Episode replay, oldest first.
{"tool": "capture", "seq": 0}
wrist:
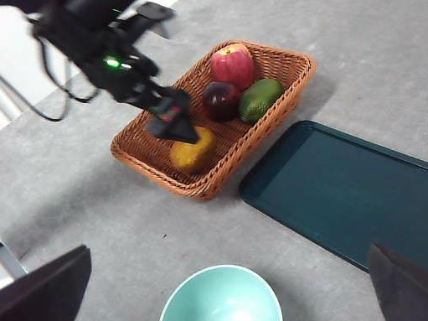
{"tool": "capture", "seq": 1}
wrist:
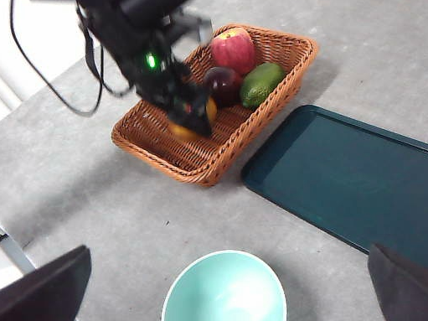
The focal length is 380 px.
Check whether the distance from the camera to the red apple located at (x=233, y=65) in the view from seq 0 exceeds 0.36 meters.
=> Yes.
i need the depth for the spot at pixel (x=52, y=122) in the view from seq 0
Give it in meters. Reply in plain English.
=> That's 0.742 meters.
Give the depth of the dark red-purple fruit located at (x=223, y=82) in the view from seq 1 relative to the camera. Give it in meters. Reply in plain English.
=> The depth is 0.545 meters.
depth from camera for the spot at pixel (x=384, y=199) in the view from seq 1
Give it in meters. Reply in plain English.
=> 0.424 meters or so.
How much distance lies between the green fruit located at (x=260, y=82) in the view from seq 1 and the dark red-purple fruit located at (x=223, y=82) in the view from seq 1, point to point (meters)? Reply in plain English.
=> Somewhere around 0.054 meters.
